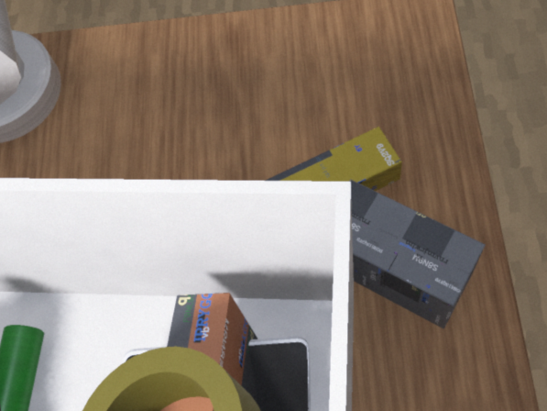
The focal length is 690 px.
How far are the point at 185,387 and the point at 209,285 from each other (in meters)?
0.15

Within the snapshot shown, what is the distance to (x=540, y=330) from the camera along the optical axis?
1402 mm

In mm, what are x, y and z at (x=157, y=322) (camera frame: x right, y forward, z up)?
(-103, 620, -104)

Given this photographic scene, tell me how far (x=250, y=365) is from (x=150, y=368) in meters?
0.13

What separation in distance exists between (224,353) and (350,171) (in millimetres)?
217

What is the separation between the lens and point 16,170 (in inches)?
27.86

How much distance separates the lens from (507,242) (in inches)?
58.57

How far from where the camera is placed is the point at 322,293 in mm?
591

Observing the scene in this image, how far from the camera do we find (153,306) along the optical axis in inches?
24.67

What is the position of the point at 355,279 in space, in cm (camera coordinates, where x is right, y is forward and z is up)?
(7.3, 60.9, -6.5)

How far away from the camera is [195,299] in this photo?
516mm

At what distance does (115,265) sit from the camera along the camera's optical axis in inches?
22.05

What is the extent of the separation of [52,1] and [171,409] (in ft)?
5.59

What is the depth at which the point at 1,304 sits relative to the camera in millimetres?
645
